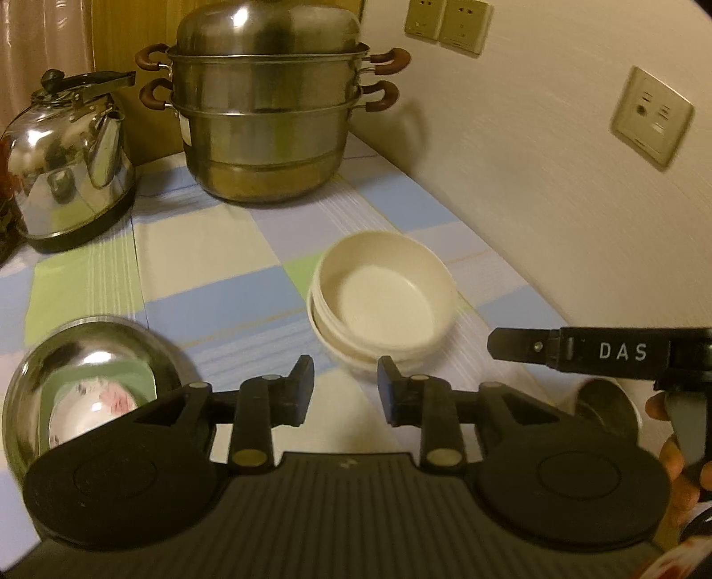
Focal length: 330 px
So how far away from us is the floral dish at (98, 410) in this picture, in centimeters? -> The floral dish at (98, 410) sits about 22.7 cm away.
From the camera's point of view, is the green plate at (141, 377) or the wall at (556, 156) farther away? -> The wall, it's more distant.
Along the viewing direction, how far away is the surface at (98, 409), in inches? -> Roughly 9.0 in from the viewpoint.
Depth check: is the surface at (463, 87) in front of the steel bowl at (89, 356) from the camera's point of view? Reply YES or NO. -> NO
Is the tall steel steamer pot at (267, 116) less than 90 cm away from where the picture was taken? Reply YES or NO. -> YES
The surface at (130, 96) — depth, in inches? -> Looks like 15.8 in.
